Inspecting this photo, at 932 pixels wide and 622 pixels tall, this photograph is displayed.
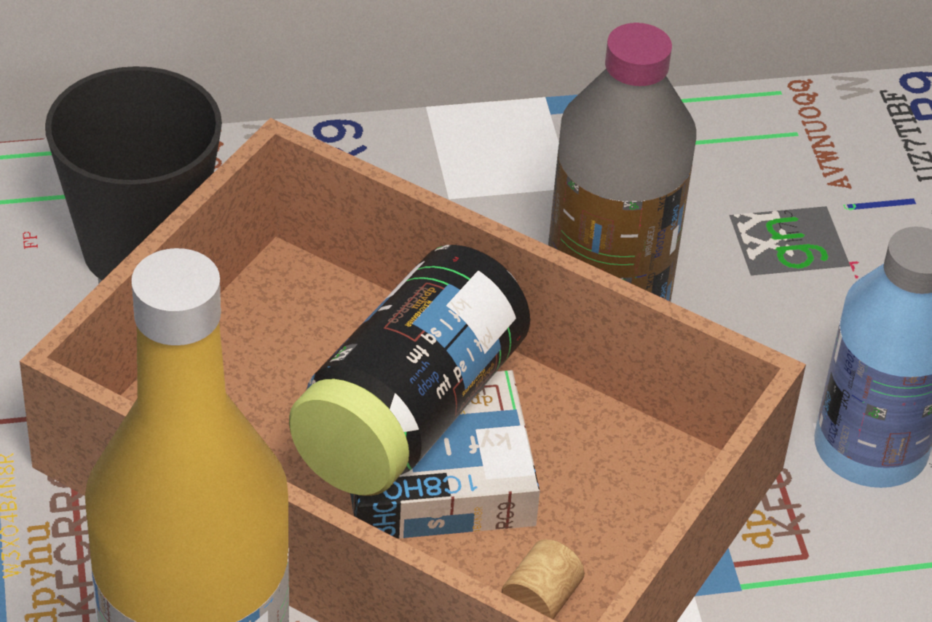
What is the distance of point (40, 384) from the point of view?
44.09 inches

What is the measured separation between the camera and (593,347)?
1201mm

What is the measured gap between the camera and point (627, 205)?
3.838 ft

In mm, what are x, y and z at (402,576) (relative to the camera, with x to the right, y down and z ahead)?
(-27, 114, 1057)

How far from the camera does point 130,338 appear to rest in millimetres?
1185

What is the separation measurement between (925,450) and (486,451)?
21.3 cm

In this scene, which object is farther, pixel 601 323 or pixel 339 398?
pixel 601 323

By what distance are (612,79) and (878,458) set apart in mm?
221

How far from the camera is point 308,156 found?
1228mm

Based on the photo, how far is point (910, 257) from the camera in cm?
110.8

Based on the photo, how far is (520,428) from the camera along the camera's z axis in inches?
45.79

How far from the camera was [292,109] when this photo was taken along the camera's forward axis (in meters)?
1.512

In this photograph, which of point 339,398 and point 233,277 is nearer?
point 339,398

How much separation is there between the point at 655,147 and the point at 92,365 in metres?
0.284

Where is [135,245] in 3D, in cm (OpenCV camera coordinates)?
(-16.4, -3.3, 122.4)

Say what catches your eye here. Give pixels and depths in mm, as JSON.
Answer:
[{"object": "jar", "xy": [409, 370], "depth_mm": 1107}]

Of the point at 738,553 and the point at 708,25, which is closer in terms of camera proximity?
the point at 738,553

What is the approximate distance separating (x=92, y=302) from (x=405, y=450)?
16.7 cm
